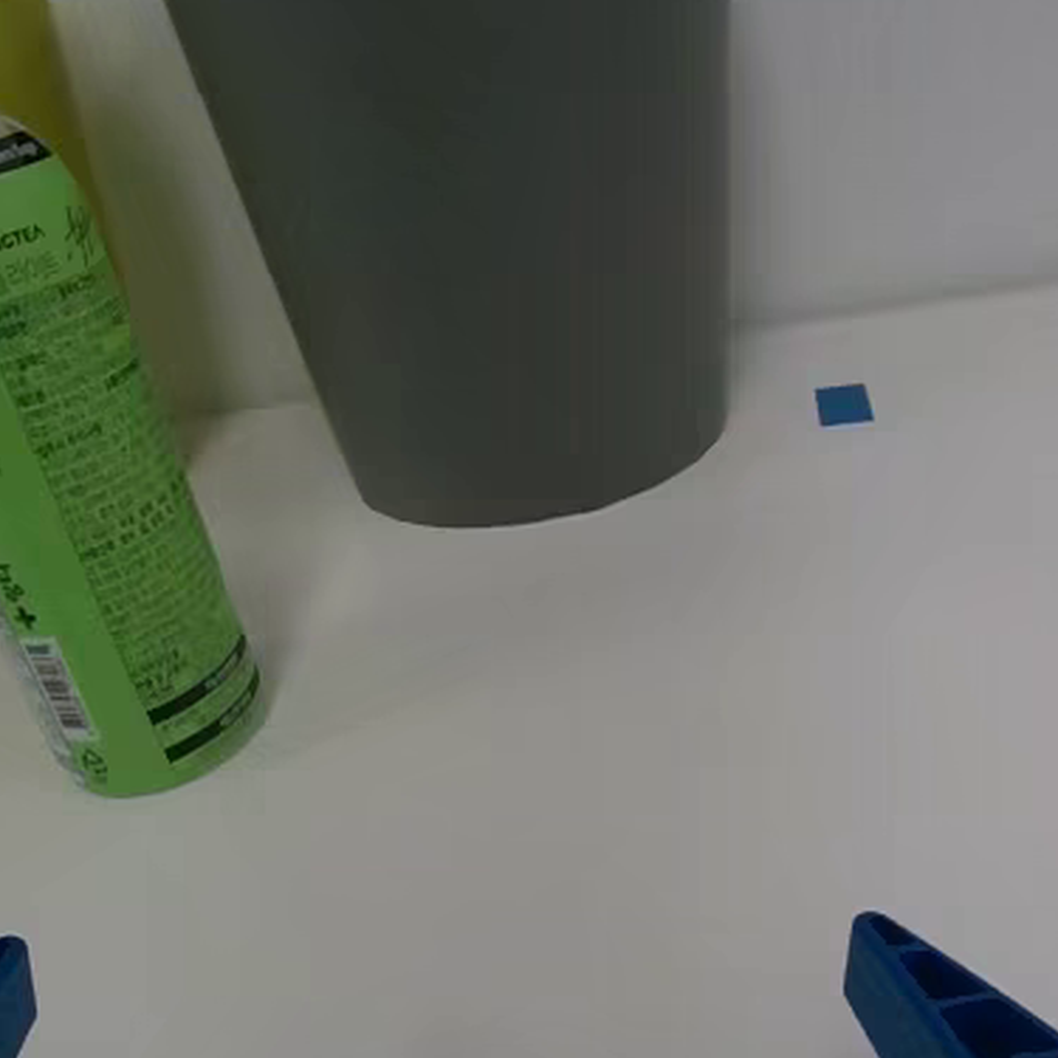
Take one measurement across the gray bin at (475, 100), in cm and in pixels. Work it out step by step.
Actual size ≈ 17.2 cm
Edges: (215, 129), (729, 129)
Size in the image = 729 - 215 = 514 px
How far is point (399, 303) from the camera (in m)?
0.364
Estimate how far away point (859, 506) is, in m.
0.361
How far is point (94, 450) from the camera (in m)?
0.264
